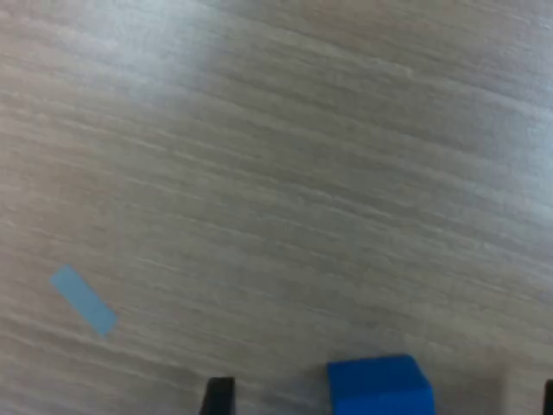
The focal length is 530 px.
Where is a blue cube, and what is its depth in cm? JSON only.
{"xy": [389, 385], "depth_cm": 14.3}
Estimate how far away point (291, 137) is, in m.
0.16
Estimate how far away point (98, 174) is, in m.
0.16
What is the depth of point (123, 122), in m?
0.16
